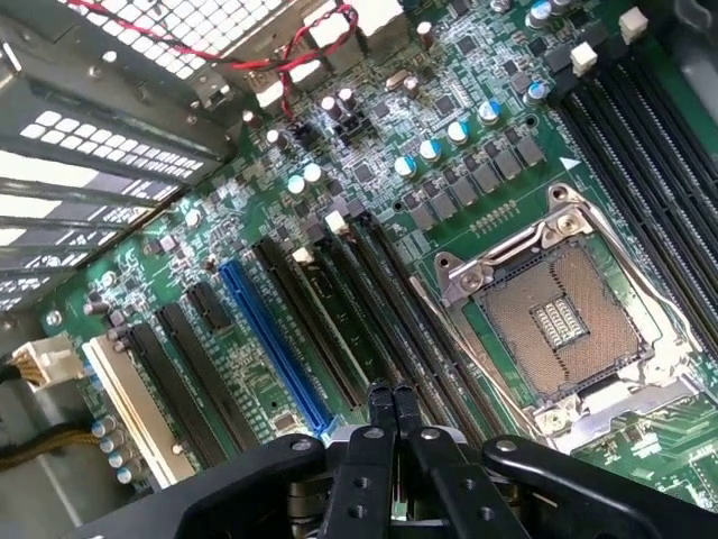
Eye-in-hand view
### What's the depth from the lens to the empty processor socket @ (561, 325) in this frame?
18.9 centimeters

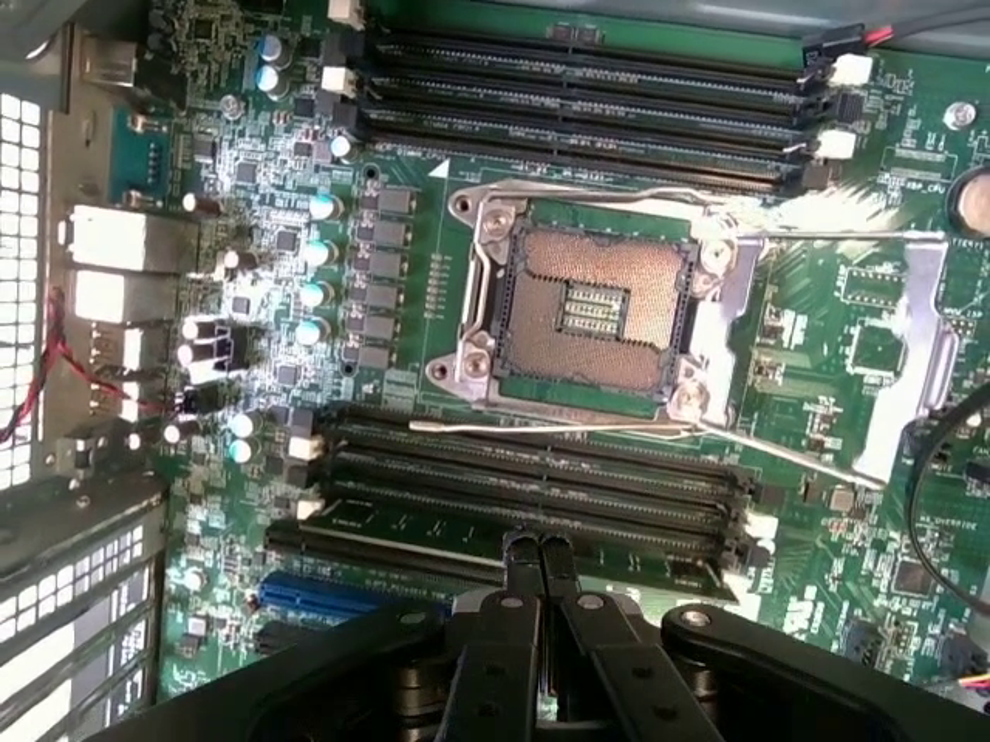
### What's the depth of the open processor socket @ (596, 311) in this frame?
20.0 centimeters

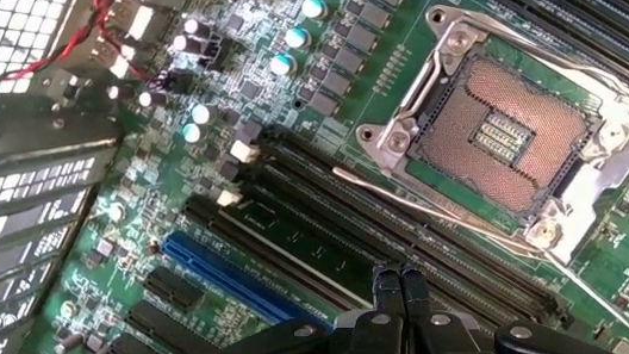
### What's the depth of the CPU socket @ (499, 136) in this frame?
19.0 centimeters

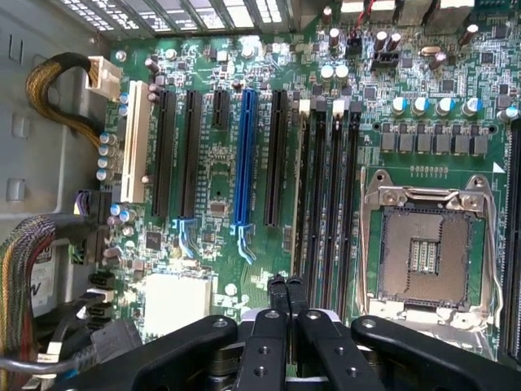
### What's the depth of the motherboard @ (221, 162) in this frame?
22.6 centimeters

